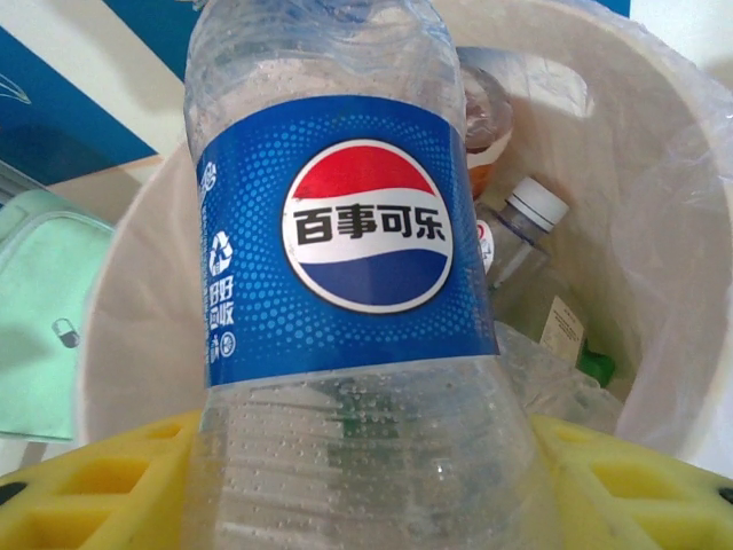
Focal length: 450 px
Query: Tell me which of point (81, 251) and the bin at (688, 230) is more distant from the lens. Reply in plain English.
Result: It would be point (81, 251).
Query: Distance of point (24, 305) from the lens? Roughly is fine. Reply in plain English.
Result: It's about 0.46 metres away.
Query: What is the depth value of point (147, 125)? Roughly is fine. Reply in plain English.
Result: I'd estimate 0.54 metres.
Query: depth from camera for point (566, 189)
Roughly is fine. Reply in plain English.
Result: The depth is 0.24 metres.
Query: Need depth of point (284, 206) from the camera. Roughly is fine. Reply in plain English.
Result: Roughly 0.08 metres from the viewpoint.
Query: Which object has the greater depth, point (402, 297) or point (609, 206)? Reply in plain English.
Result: Point (609, 206) is the farther one.
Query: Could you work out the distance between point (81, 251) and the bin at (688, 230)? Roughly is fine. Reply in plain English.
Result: Best guess: 0.54 metres.
